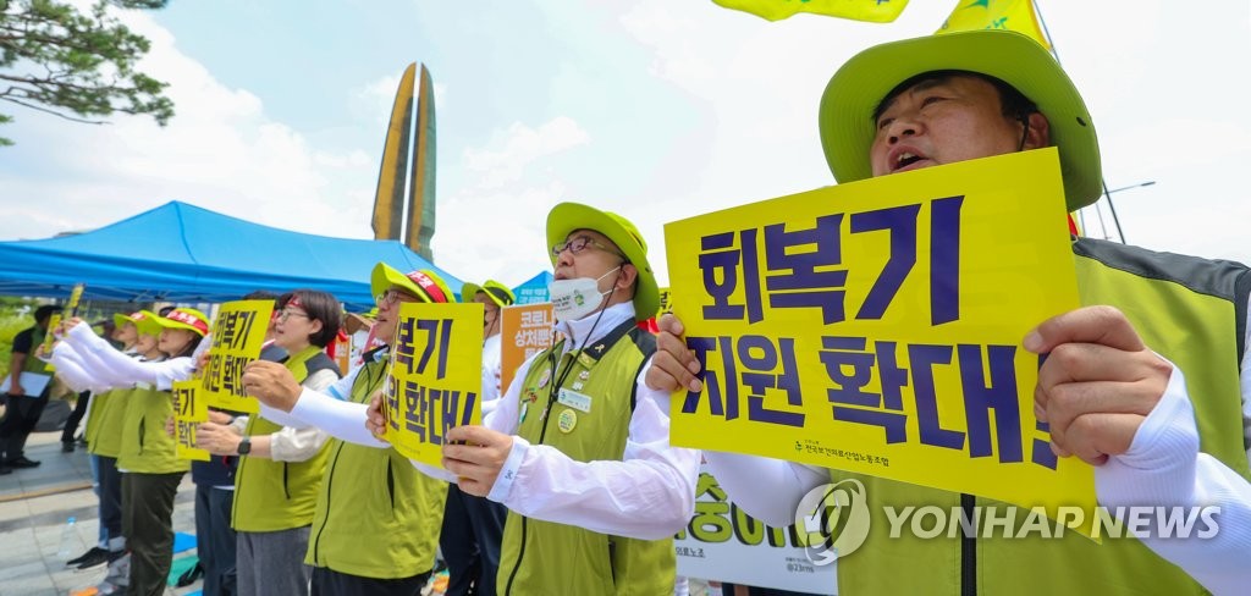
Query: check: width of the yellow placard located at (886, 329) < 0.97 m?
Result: Yes.
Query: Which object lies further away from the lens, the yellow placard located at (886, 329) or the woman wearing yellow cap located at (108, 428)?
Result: The woman wearing yellow cap.
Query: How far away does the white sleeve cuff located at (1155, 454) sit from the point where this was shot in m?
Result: 0.55 m.
